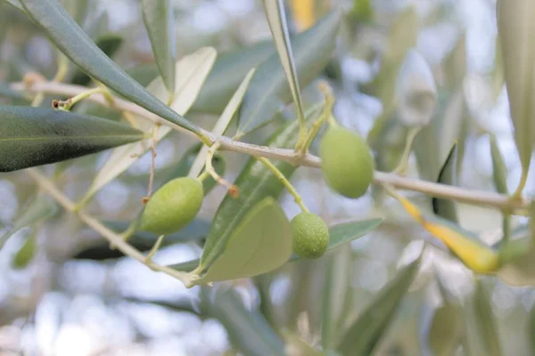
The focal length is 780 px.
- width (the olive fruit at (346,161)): 0.5 inches
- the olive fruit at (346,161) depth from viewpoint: 7.1 inches
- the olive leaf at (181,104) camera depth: 8.4 inches
